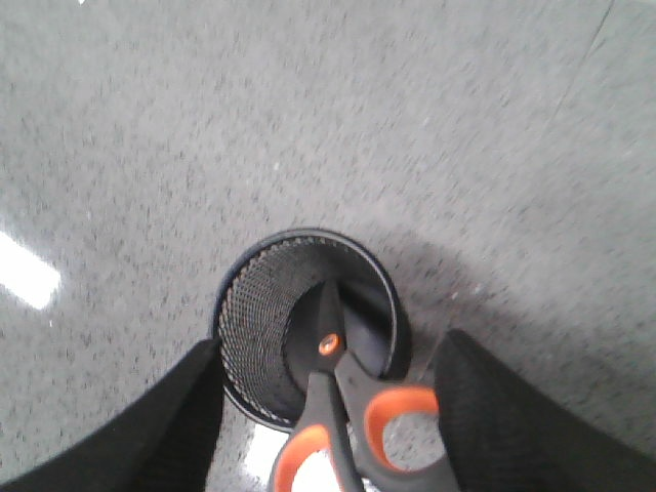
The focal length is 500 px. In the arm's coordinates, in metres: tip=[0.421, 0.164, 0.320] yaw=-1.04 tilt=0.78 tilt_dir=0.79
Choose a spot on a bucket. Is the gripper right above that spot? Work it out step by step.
Bucket: pixel (256, 318)
Spot straight below the gripper: (378, 391)
Offset right in the picture ≈ -0.074 m
Offset up in the picture ≈ 0.047 m
Picture right, in the arm's axes = (cos(yaw), sin(yaw)) = (cos(-1.04), sin(-1.04)) = (0.506, -0.862)
Picture up, in the arm's axes = (-sin(yaw), cos(yaw)) = (0.862, 0.506)
Move = offset right * picture right + offset up * picture up = -0.074 * (0.506, -0.862) + 0.047 * (0.862, 0.506) = (0.003, 0.088) m
Target = tip + move = (0.421, 0.164) + (0.003, 0.088) = (0.424, 0.252) m
Length of the move = sqrt(0.003^2 + 0.088^2) = 0.088 m
Lined up (within 0.02 m)? 0.088 >= 0.02, so no
